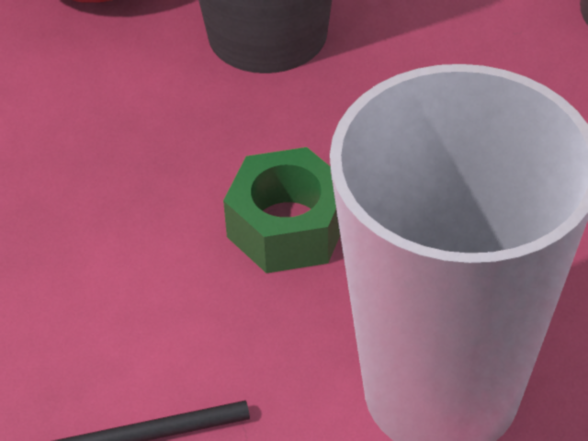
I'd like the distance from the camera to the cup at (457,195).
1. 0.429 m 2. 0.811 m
1

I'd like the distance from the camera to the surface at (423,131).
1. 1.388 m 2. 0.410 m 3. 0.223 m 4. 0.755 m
2

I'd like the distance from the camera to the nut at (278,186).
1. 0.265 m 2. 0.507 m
2

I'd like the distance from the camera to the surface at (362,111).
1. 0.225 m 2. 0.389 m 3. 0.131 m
2

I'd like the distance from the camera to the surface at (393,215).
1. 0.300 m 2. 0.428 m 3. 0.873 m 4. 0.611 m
2

